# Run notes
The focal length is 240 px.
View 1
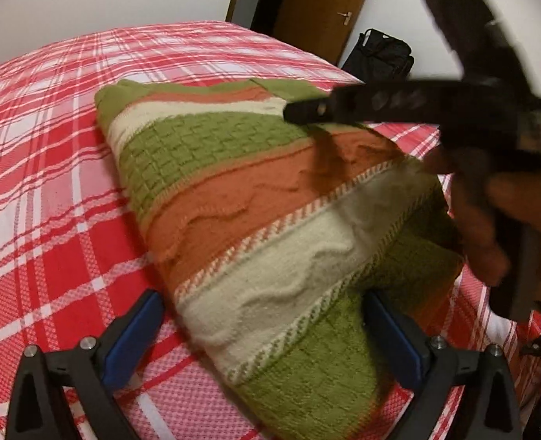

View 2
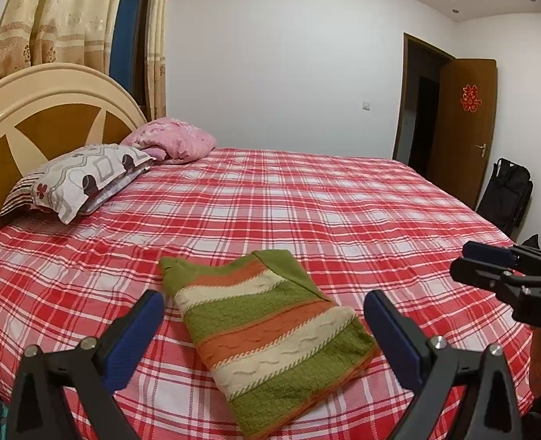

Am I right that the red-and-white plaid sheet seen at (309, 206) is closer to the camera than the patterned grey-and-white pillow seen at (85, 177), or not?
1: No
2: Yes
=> 1
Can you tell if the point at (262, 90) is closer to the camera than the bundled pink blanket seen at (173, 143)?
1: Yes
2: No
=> 2
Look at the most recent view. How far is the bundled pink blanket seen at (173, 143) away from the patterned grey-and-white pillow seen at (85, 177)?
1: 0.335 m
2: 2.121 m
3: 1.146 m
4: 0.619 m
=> 4
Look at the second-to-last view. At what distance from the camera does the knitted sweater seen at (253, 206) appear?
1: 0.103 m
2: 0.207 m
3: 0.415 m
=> 1
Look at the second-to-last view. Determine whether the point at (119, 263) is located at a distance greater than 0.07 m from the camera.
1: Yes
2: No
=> 1
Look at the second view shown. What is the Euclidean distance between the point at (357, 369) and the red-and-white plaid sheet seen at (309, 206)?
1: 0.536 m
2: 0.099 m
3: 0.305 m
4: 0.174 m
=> 1
